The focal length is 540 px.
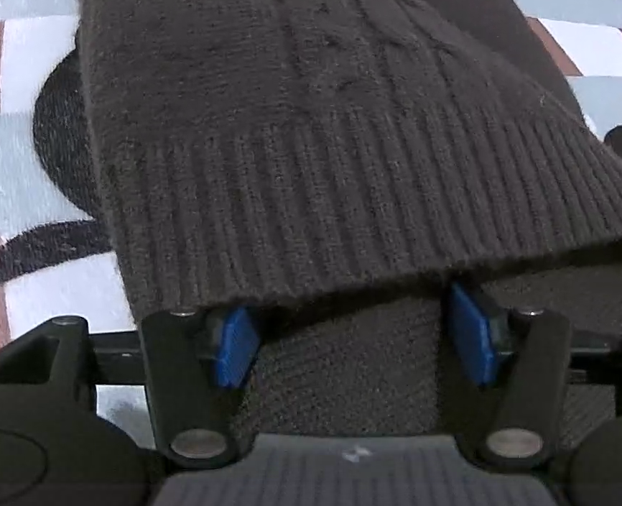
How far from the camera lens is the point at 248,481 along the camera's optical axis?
0.196 ft

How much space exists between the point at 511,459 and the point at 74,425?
5.8cm

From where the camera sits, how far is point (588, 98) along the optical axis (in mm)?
423

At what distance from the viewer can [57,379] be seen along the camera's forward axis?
8.0cm

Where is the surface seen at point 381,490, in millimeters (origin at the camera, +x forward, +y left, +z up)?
(58, -8, -28)

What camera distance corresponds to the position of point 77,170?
241 mm

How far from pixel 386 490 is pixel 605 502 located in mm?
26

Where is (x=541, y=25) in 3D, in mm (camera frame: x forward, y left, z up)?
(461, -230, 224)

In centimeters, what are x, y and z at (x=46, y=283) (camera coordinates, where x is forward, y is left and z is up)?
(21.1, 11.5, -1.6)

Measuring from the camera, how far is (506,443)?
6.5 cm

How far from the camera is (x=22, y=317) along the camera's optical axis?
0.201 metres

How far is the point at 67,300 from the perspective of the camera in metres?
0.210

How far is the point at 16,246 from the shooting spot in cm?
21.4

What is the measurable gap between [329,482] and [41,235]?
206mm

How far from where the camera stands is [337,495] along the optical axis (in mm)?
57
